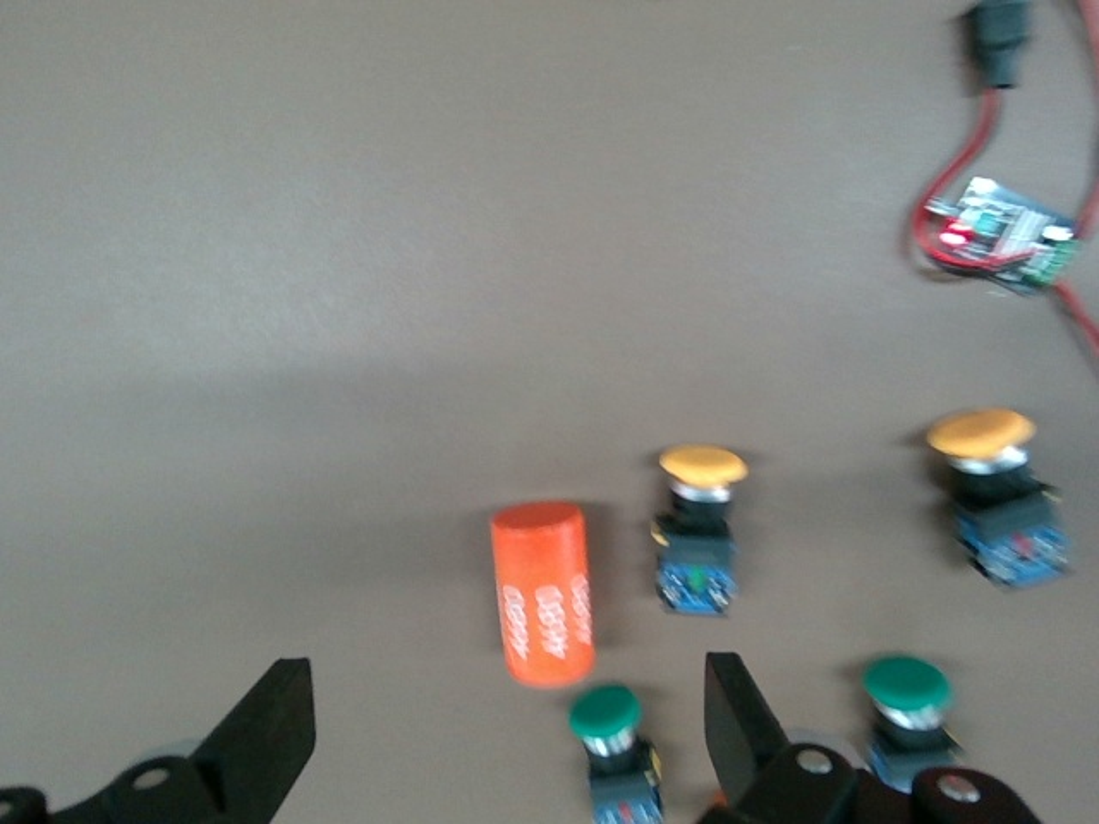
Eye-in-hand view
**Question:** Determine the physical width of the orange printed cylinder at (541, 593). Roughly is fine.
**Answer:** 5 cm

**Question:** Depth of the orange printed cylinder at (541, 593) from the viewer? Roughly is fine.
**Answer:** 32 cm

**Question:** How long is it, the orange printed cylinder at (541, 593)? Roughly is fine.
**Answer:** 9 cm

